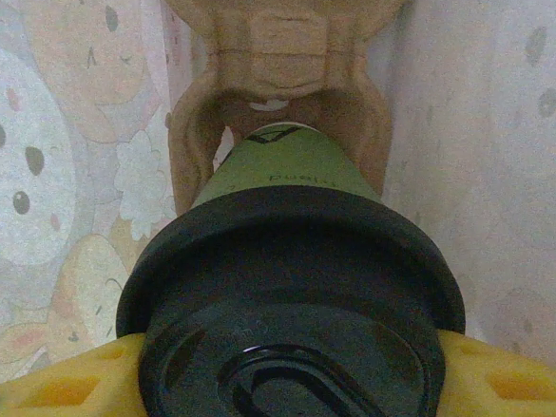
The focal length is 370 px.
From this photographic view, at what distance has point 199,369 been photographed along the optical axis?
7.3 centimetres

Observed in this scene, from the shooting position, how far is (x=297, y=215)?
0.244ft

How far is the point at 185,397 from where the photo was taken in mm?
77

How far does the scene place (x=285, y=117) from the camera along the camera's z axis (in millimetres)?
189

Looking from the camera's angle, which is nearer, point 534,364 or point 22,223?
point 534,364

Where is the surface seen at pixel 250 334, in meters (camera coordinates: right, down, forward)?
(-0.005, 0.024, 0.069)

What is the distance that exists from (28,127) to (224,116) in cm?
10.2

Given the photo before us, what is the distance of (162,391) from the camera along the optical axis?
0.251 ft

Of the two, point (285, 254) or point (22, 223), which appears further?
point (22, 223)

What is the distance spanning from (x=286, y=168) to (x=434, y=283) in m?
0.05

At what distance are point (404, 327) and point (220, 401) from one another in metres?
0.04

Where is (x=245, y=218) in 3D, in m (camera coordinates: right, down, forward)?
(-0.006, 0.002, 0.075)

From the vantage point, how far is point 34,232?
0.339 feet

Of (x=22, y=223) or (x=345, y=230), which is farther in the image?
(x=22, y=223)

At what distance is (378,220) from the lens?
77mm

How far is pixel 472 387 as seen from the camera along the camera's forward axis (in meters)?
0.07

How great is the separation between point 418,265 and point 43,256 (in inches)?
3.98

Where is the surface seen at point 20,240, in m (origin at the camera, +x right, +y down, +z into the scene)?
(-0.068, 0.009, 0.098)

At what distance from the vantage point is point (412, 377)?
0.07 meters

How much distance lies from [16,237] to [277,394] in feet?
0.26

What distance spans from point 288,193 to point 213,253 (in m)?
0.02
